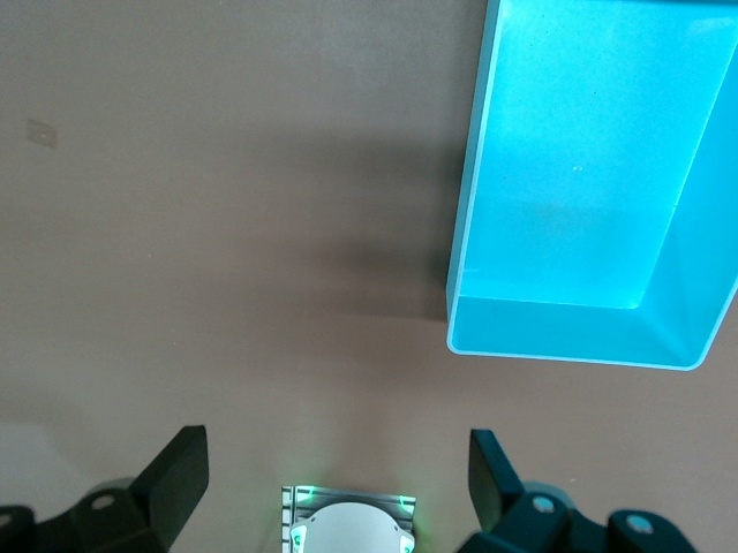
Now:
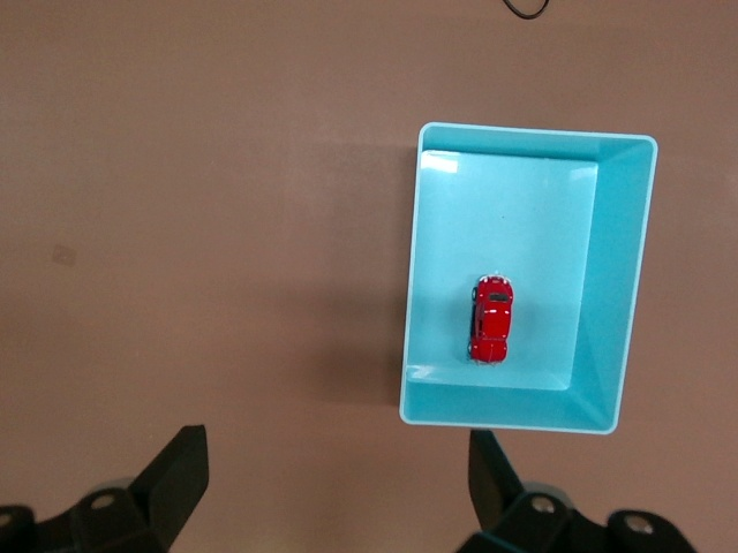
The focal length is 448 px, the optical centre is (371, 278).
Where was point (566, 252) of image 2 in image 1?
[670, 143]
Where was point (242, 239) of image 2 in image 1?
[257, 117]
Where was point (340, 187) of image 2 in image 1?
[384, 46]
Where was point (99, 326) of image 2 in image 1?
[95, 223]
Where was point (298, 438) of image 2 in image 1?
[328, 347]
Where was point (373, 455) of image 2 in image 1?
[410, 366]
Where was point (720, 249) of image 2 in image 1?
out of view
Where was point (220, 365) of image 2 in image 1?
[240, 270]
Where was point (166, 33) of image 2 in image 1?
out of view
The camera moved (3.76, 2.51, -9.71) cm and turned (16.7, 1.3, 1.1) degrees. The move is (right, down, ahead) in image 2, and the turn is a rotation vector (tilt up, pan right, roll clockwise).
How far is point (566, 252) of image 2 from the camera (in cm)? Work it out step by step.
Same point in image 1: (670, 143)
Lens distortion: small
With the camera's turn undone = (670, 143) rotated by (-16.7, -1.3, -1.1) degrees = (642, 273)
Shift in x = 642 - 566 = 76 px
Pixels from centre = 642 - 371 = 271 px
Depth = (focal length * move right - pixels from centre * move ahead) / shift = (448 * 3.76 - 271 * (-9.71)) / 76 = (1684.48 - (-2631.41)) / 76 = 4315.89 / 76 = 56.8 cm
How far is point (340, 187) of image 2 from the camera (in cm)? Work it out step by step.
Same point in image 1: (384, 46)
Lens distortion: small
With the camera's turn undone = (384, 46) rotated by (-16.7, -1.3, -1.1) degrees = (370, 193)
Shift in x = 370 - 340 = 30 px
Pixels from centre = 370 - 371 = -1 px
Depth = (focal length * move right - pixels from centre * move ahead) / shift = (448 * 3.76 - (-1) * (-9.71)) / 30 = (1684.48 - 9.71) / 30 = 1674.77 / 30 = 55.8 cm
